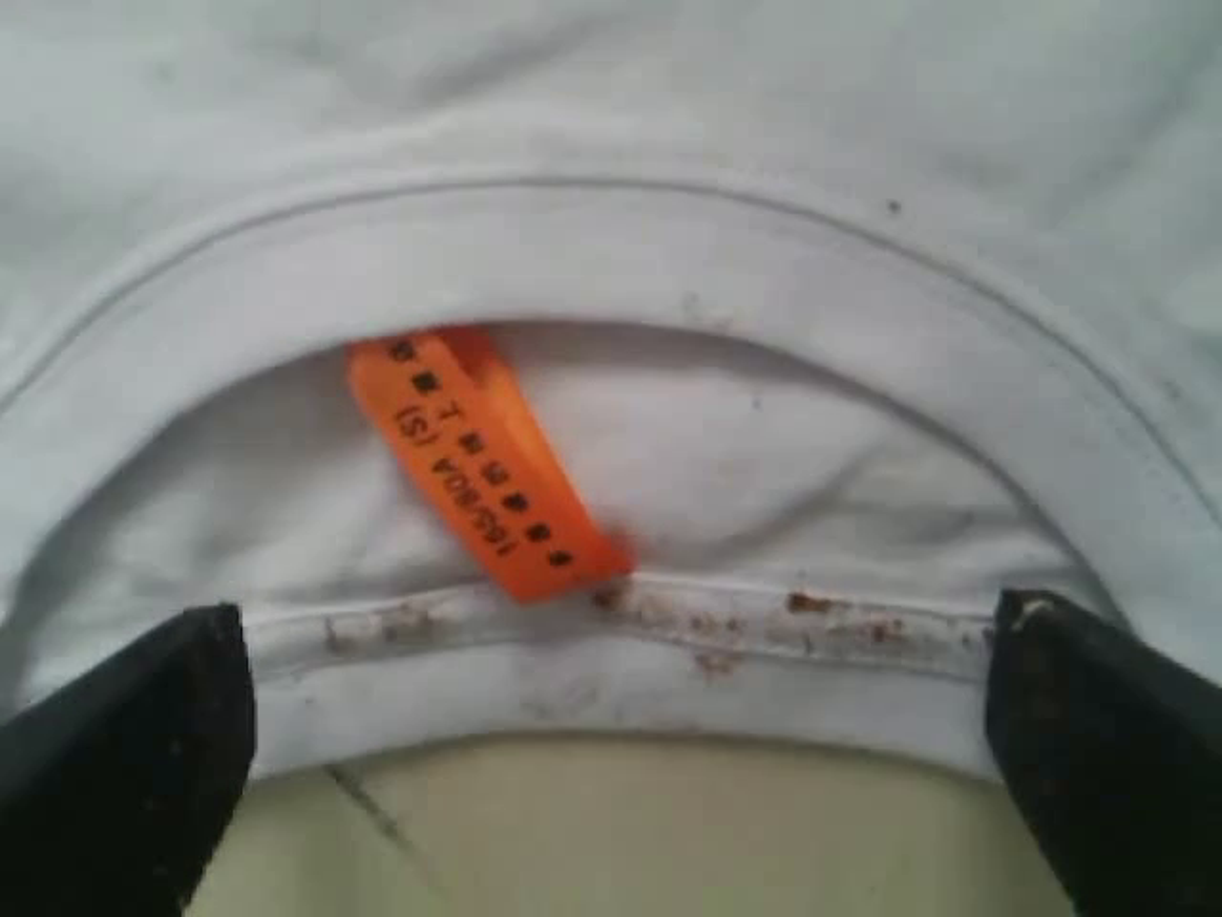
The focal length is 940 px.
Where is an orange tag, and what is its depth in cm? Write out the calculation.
Pixel: (440, 392)
Endpoints: (401, 336), (569, 589)
Span in pixels = √((569 − 401)² + (589 − 336)²) = 304 px
Real span ≈ 4.0 cm
Distance from the camera = focal length × real span ÷ span in pixels = 940 × 4.0 ÷ 304 = 12.4 cm
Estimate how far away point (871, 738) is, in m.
0.14
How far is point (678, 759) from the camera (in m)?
0.14
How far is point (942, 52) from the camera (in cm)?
11.4
